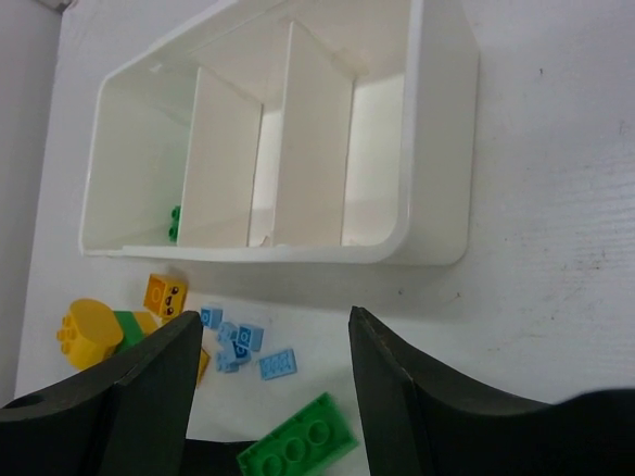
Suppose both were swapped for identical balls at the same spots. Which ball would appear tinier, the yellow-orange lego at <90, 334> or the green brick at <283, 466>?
the yellow-orange lego

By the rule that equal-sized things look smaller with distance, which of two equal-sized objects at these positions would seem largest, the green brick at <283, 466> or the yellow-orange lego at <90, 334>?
the green brick

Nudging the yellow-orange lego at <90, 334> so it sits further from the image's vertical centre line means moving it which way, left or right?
left

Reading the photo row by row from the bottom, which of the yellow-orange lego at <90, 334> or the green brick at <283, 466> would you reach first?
the green brick

